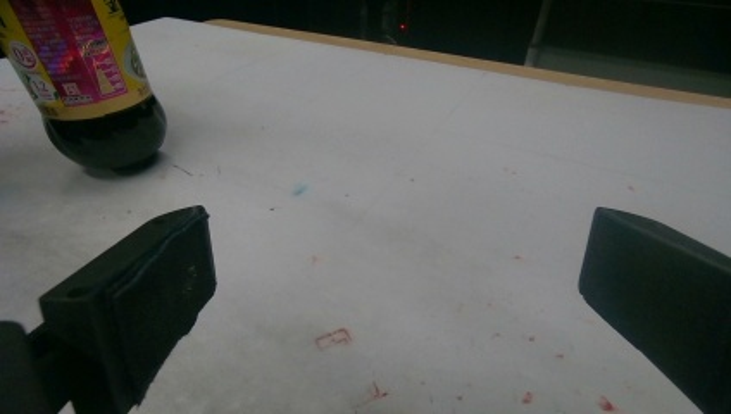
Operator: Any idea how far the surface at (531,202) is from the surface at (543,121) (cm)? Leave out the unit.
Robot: 12
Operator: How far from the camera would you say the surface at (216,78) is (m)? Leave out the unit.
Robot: 0.39
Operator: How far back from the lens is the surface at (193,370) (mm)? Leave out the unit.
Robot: 143
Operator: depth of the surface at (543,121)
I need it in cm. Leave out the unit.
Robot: 31
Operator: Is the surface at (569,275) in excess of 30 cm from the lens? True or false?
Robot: False
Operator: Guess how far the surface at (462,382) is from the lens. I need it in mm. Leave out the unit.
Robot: 140
